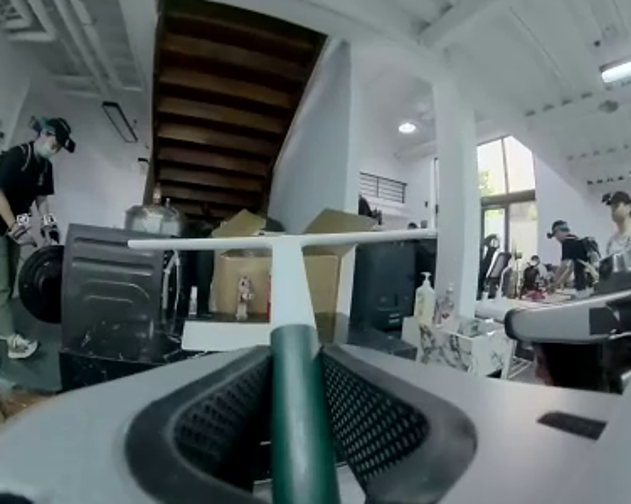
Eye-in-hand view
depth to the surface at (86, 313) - 3.1 feet.
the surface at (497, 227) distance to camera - 20.6 feet.
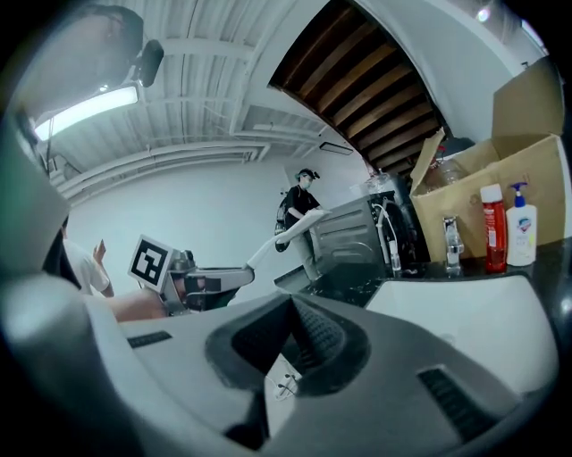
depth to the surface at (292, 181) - 8.8 feet.
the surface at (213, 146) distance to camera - 5.2 feet.
